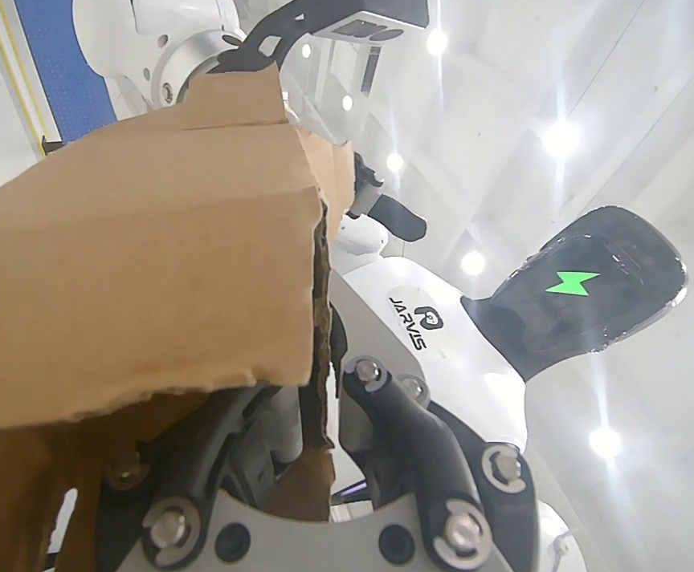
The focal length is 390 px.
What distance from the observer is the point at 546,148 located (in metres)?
3.682

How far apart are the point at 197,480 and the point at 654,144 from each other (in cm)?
384.4

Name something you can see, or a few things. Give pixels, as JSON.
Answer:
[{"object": "cardboard", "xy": [91, 276]}]

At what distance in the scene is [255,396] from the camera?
0.088 m

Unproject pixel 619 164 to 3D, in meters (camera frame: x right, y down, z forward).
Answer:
(2.219, -0.985, 3.158)

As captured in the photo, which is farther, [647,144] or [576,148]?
[576,148]

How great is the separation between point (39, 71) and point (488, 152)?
4.109 meters

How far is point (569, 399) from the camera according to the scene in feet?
12.176

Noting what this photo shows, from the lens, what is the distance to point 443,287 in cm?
51.1

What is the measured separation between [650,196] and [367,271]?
332.8 cm

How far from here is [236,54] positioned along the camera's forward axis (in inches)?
8.61

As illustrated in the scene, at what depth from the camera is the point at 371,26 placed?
0.579ft

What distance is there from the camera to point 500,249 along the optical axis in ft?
14.168

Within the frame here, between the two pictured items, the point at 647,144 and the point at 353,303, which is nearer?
the point at 353,303

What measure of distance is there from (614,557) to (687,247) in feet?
9.309

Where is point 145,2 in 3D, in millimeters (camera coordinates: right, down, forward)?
(-124, -176, 216)

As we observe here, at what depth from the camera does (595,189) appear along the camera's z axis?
11.064 feet
